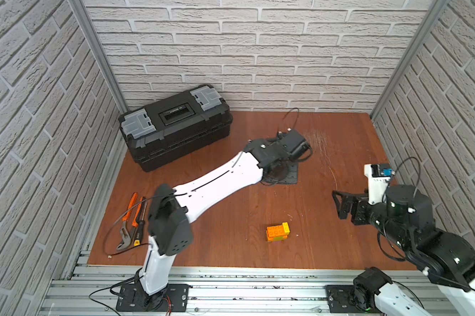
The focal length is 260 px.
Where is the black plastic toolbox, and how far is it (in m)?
(197, 120), 0.980 m
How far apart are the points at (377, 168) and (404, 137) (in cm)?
61.1
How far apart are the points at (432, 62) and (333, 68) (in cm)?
33.3
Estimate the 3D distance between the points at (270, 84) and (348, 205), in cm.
68.5
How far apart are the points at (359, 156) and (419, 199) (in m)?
0.665
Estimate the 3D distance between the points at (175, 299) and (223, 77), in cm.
82.8
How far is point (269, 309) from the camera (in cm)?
74.9
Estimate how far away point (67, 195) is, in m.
0.842
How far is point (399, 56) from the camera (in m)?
1.032
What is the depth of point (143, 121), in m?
0.958
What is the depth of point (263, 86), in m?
1.148
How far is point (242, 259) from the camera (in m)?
0.828
